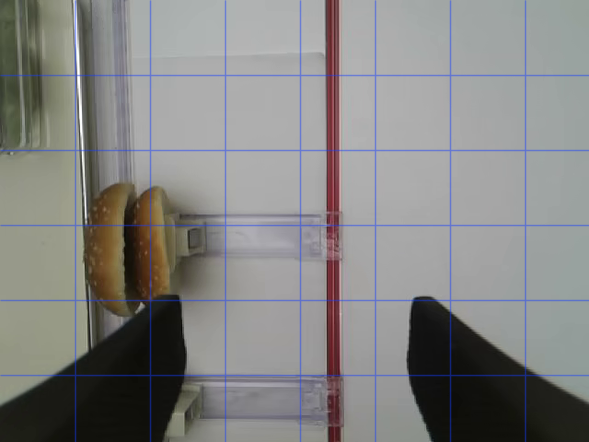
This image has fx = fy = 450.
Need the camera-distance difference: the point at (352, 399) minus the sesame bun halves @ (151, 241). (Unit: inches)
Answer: The point at (352, 399) is farther from the camera than the sesame bun halves @ (151, 241) by 3.3 inches.
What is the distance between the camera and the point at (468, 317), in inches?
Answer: From the viewpoint of this photo, the point at (468, 317) is 13.8 inches away.
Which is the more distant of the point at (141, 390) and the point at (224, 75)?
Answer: From the camera's viewpoint, the farther of the point at (141, 390) and the point at (224, 75) is the point at (224, 75).
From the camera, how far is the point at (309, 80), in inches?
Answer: The camera sees the point at (309, 80) at a depth of 13.6 inches.
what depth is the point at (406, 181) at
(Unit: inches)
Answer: The distance from the camera to the point at (406, 181) is 13.7 inches.
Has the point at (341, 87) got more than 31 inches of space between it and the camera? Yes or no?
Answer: No.
